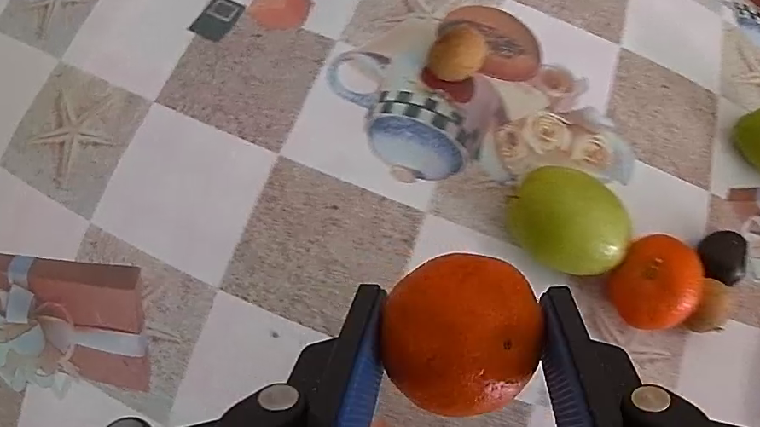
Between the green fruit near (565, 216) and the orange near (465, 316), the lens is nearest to the orange.
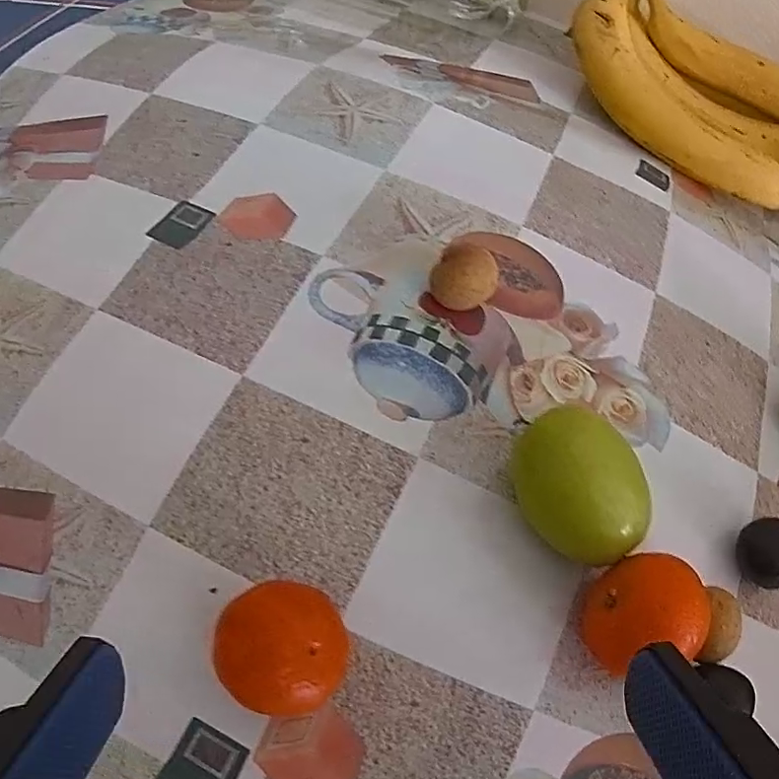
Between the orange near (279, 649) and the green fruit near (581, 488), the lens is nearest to the orange.
